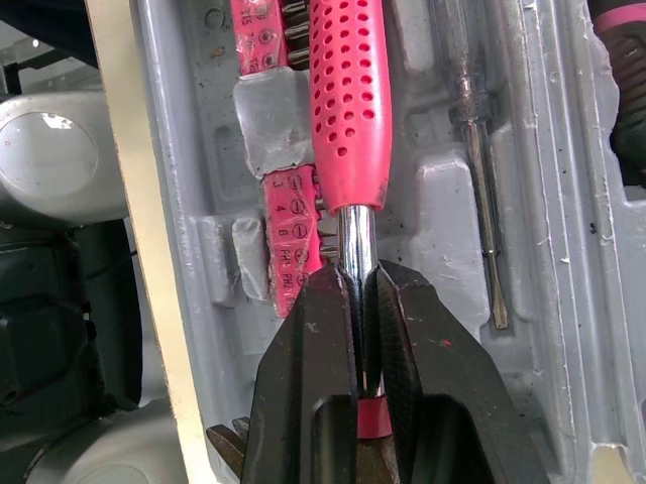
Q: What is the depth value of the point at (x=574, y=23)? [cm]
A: The depth is 10 centimetres.
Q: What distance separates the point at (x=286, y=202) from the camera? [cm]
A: Approximately 12 centimetres.
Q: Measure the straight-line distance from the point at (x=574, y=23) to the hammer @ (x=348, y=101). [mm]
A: About 60 millimetres.
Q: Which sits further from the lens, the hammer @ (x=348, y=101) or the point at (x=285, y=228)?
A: The point at (x=285, y=228), by depth.
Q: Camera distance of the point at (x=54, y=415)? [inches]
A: It's roughly 10 inches from the lens.
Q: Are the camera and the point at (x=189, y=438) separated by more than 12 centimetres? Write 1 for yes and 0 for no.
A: 1
